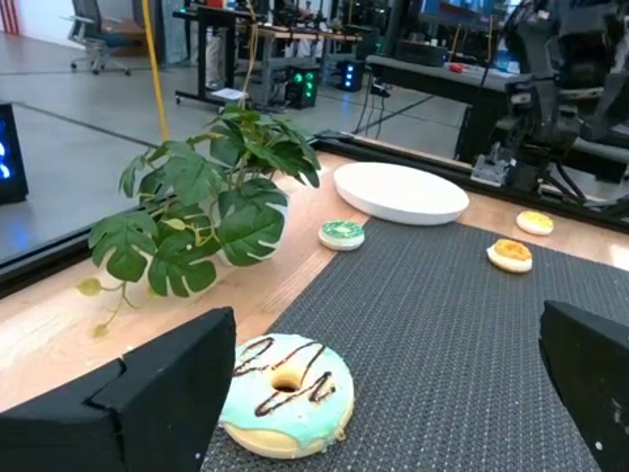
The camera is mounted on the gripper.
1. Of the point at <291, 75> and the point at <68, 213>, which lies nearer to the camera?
the point at <68, 213>
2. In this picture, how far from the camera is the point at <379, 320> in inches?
14.0 inches
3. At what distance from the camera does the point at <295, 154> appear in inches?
14.6 inches
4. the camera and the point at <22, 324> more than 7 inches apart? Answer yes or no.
yes
